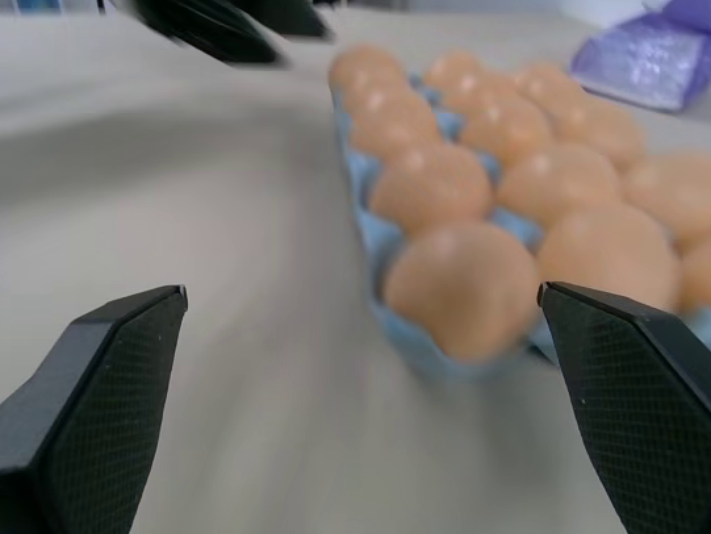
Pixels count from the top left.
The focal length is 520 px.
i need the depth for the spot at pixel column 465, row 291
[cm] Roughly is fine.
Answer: 14 centimetres
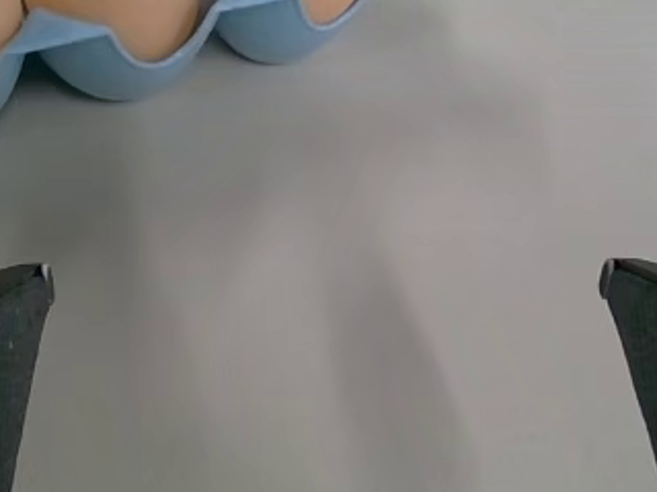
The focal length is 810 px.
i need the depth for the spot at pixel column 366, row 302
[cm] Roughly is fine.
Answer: 17 centimetres
